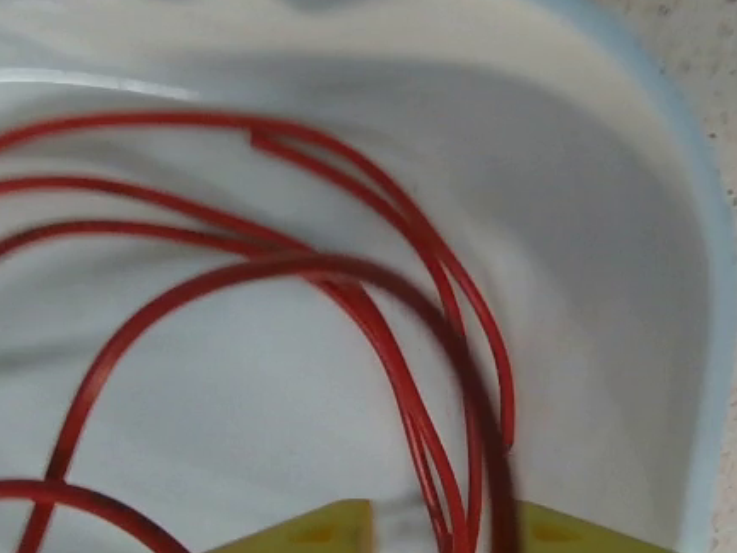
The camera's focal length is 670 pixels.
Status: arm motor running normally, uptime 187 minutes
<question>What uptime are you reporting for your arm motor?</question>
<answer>187 minutes</answer>
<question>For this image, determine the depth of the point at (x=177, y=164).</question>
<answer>14.0 centimetres from the camera.</answer>
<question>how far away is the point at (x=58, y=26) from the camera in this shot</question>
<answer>11.4 centimetres.</answer>
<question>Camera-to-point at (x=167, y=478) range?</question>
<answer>Close to 14.5 centimetres.</answer>
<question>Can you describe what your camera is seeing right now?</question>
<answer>I see loops of thin red wire or cable in a pale container with a light blue rim, with yellow gripper parts at the bottom edge.</answer>
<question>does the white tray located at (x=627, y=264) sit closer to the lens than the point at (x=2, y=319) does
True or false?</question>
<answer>true</answer>
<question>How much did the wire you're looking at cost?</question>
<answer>I can't tell its price from a photo.</answer>
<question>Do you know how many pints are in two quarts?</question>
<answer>Four pints</answer>
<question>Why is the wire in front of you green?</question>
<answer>It isn't green; it's red.</answer>
